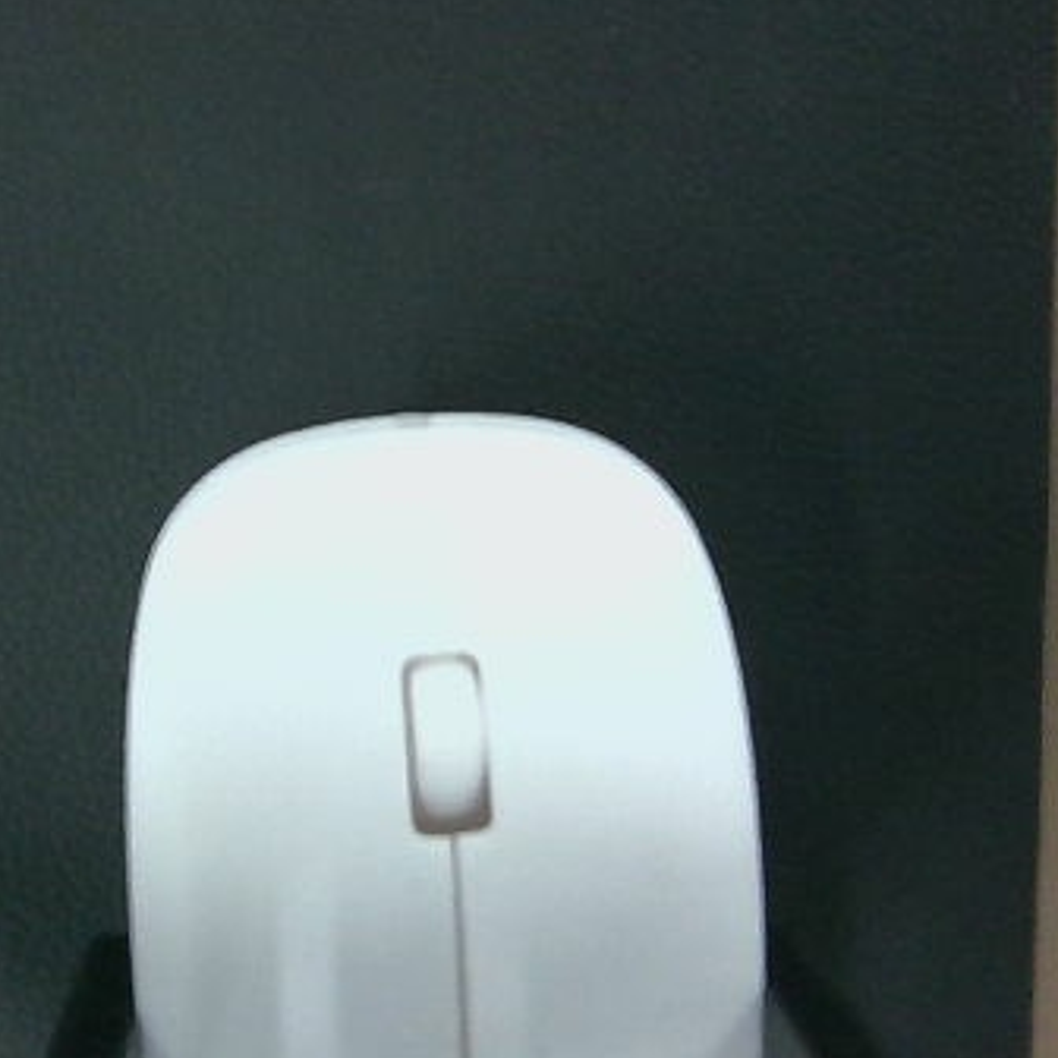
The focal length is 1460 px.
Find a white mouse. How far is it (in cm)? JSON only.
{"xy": [442, 839], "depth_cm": 13.4}
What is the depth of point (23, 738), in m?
0.180
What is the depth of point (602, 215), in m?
0.179
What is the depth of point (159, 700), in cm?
13.4
